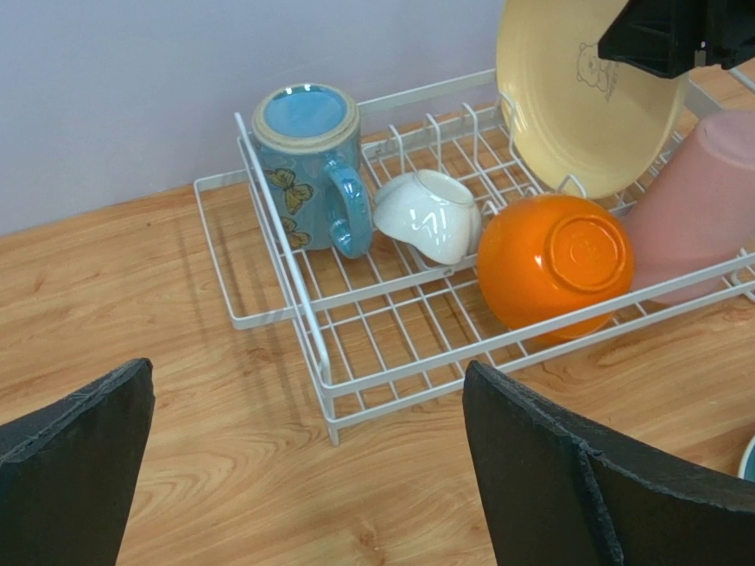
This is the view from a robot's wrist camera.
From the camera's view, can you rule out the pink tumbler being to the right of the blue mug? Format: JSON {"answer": "no"}
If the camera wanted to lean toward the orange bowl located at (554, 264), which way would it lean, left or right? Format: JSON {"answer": "right"}
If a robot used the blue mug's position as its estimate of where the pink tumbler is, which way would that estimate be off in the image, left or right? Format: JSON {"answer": "left"}
